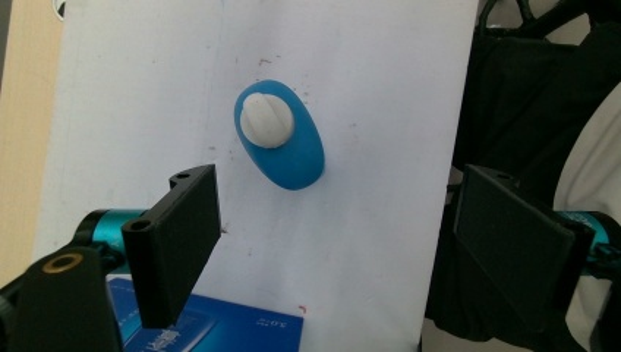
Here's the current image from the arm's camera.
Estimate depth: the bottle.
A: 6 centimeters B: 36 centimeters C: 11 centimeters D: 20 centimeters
D
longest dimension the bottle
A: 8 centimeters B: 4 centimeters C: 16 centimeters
A
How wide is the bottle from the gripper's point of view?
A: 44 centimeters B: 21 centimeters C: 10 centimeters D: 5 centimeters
D
